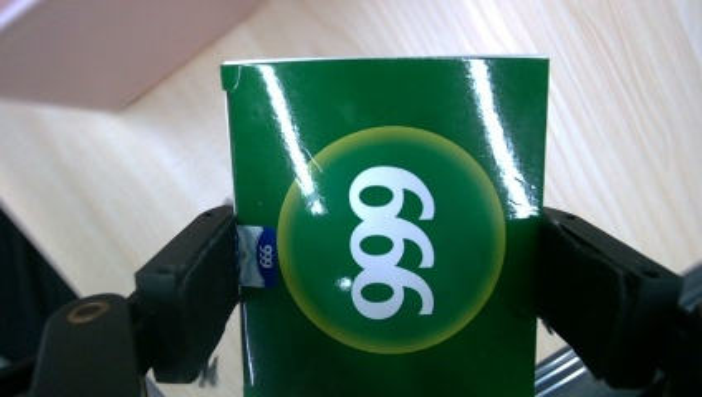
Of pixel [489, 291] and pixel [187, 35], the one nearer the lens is pixel [489, 291].
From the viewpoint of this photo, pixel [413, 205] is 8.5 cm away.
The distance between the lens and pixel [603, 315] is 6.8 cm.
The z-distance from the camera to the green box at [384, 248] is 8.6 cm.
